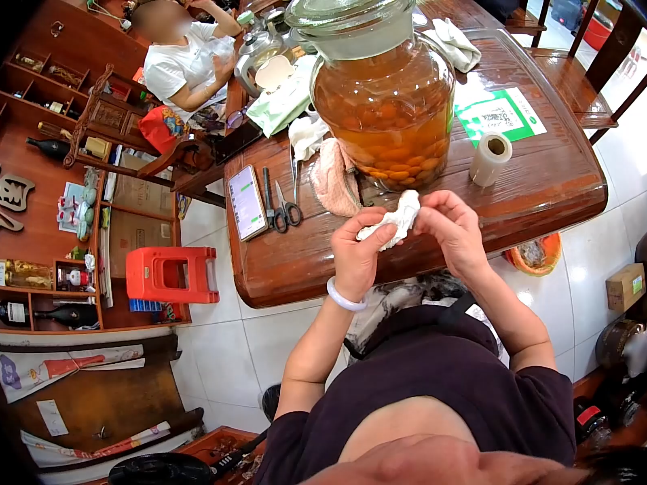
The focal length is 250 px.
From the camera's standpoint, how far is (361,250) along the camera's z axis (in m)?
0.28

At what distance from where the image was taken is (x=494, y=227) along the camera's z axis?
33.9cm

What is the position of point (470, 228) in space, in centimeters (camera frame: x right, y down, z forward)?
(16.7, -1.6, 24.6)

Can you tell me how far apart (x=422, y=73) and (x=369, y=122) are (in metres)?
0.09

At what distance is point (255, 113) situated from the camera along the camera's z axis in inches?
20.09

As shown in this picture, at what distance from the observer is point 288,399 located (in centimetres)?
32.8

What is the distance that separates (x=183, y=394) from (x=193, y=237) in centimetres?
116.7

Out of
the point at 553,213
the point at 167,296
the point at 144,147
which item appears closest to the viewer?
the point at 553,213

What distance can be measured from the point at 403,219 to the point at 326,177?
0.19 metres

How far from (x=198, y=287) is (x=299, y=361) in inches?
45.31

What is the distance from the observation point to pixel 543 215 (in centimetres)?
30.0

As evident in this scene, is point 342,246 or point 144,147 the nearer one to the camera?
point 342,246

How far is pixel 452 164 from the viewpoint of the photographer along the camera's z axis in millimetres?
374

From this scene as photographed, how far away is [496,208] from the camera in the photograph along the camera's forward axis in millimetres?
335

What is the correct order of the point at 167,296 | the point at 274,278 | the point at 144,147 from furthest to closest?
1. the point at 167,296
2. the point at 144,147
3. the point at 274,278

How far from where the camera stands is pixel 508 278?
34.00 inches

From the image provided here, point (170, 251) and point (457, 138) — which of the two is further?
point (170, 251)

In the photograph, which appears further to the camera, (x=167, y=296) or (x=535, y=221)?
(x=167, y=296)

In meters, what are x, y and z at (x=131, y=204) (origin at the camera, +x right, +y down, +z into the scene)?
(-1.252, -0.245, 1.237)

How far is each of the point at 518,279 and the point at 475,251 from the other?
918 mm

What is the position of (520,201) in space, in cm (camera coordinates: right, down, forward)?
(32.9, -6.9, 31.6)

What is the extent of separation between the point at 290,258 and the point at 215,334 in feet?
3.87

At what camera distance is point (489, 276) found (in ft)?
0.81
